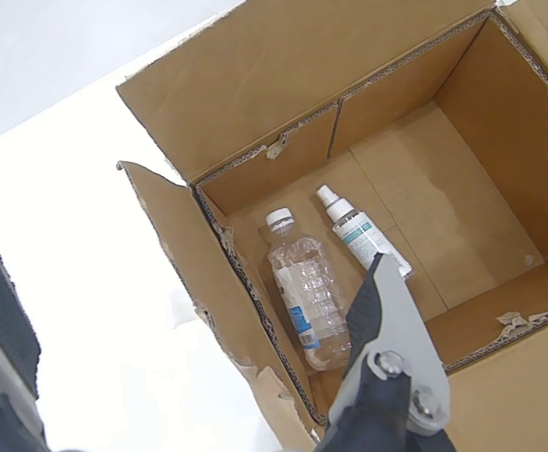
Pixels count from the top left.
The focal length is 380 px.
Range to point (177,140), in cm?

30.0 cm

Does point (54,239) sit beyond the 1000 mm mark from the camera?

no

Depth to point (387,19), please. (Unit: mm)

316 mm

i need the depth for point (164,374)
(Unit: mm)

465 mm

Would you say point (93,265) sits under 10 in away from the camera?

no

